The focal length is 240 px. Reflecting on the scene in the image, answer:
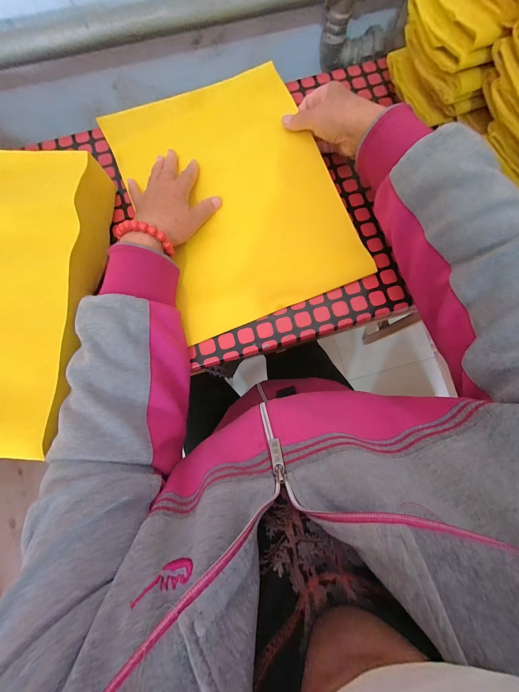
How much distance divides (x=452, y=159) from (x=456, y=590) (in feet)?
1.071

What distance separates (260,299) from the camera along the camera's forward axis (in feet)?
1.072

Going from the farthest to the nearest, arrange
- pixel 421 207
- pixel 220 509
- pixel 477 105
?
pixel 477 105 > pixel 421 207 > pixel 220 509

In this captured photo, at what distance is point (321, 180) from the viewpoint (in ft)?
1.106

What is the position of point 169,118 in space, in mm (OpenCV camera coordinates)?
(-141, -356, 383)

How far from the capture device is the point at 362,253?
32.6cm

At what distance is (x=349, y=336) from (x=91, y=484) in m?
1.041

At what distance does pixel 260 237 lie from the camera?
1.125 ft

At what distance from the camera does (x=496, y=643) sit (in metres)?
0.104

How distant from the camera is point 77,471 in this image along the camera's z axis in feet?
0.664

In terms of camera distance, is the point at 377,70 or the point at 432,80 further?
the point at 377,70

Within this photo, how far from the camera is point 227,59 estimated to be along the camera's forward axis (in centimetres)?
43.7

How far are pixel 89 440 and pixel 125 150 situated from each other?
1.360 feet

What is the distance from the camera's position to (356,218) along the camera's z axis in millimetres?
348

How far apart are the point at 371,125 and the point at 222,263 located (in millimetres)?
231

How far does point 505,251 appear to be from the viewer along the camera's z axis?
0.700 feet

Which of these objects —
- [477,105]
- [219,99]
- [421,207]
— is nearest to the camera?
[421,207]

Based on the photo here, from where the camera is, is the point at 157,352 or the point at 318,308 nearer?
the point at 157,352

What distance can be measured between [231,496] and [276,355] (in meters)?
0.420

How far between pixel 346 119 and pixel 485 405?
0.334m

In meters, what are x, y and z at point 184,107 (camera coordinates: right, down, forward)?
(-0.118, -0.377, 0.386)

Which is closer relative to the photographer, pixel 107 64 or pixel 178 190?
pixel 178 190

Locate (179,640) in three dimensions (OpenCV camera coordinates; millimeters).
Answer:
(-39, 144, 120)
